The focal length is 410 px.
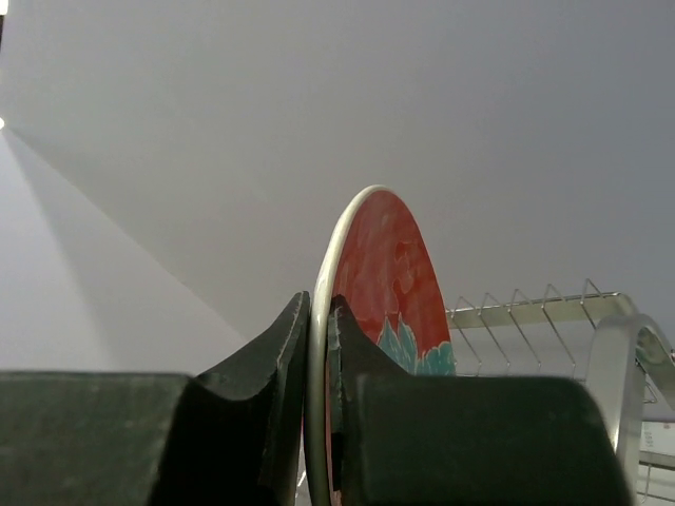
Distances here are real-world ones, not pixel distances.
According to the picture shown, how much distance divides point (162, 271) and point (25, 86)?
398mm

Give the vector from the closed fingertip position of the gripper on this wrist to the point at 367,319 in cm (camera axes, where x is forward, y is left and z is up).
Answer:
(5.4, -2.1, -1.3)

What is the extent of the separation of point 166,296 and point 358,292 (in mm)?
772

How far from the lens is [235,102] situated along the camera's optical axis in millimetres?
504

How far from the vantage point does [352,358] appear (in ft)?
0.289

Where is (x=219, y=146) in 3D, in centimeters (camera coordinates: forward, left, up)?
(56.7, 16.2, 15.6)

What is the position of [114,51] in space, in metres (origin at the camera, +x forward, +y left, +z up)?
(0.534, 0.292, 0.272)

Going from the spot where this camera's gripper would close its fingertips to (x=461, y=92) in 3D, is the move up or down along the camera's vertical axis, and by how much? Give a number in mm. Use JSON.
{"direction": "up", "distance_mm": 168}

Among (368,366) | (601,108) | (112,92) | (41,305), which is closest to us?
(368,366)

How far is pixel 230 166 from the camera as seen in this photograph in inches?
23.11

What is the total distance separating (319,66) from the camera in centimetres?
42.1

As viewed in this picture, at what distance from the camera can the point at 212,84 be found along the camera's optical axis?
19.73 inches

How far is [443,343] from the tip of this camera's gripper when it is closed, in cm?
16.3

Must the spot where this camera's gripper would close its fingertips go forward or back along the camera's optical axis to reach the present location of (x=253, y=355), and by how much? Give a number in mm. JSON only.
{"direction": "back", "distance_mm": 60}

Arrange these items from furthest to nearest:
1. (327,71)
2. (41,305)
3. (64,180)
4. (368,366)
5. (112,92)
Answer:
(64,180) → (41,305) → (112,92) → (327,71) → (368,366)

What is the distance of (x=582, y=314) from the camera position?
0.325 metres

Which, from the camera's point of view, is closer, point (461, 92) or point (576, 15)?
point (576, 15)

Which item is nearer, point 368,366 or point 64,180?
point 368,366

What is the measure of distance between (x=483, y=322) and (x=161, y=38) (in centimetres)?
48.5

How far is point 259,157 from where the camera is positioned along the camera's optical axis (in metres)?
0.549

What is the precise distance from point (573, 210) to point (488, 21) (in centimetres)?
19.4

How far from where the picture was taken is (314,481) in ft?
0.331

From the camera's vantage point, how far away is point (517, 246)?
1.502 ft

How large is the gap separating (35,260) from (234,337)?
41.1 centimetres

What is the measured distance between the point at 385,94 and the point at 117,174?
535 mm

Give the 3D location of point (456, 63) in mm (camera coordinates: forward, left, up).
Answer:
(358, -104, 171)

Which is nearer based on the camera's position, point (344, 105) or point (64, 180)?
point (344, 105)
